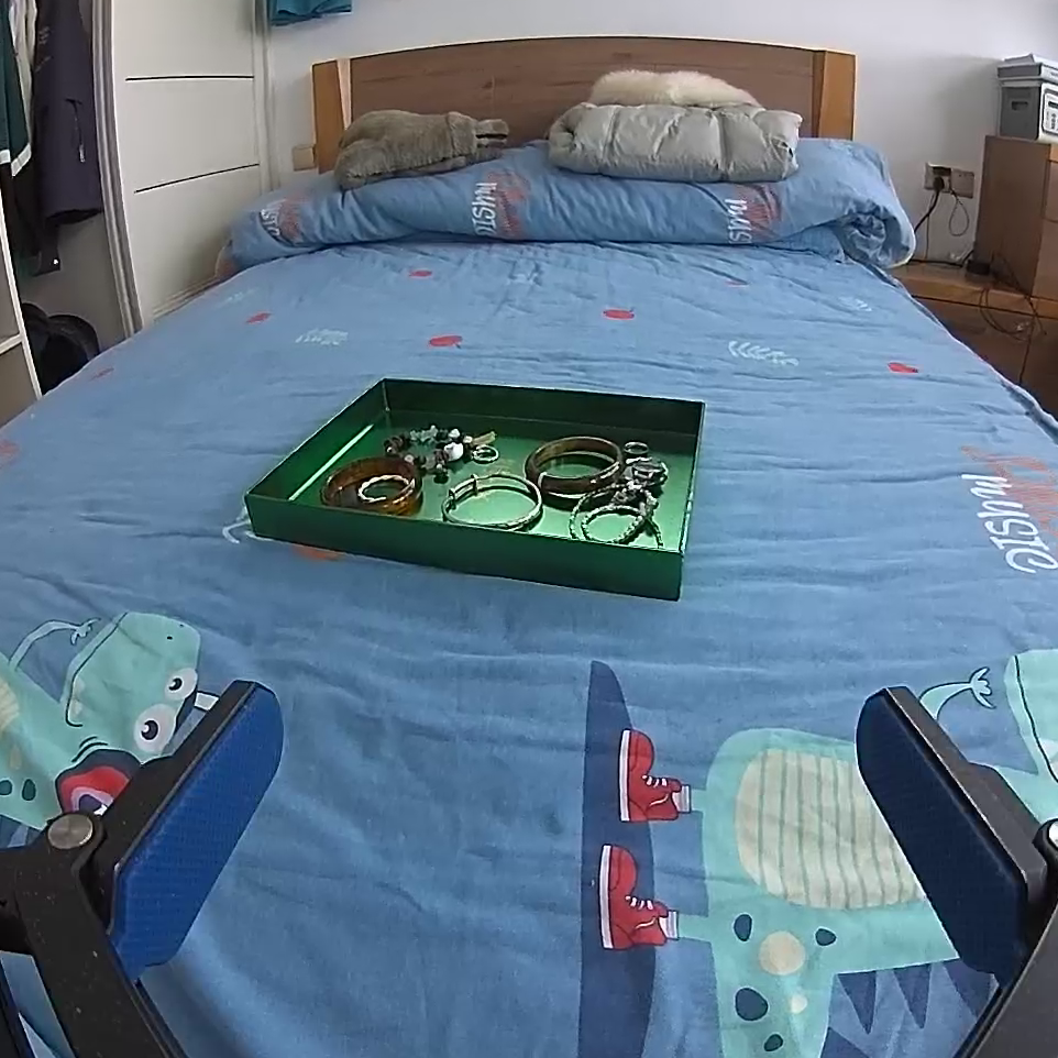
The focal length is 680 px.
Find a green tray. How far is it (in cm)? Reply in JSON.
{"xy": [288, 510], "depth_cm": 43.0}
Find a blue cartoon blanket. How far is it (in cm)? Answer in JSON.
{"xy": [569, 883], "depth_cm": 24.5}
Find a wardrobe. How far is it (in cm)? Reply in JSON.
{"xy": [166, 44], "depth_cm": 125.3}
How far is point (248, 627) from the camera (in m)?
0.376
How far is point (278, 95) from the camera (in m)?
1.759
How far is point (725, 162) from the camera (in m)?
1.301
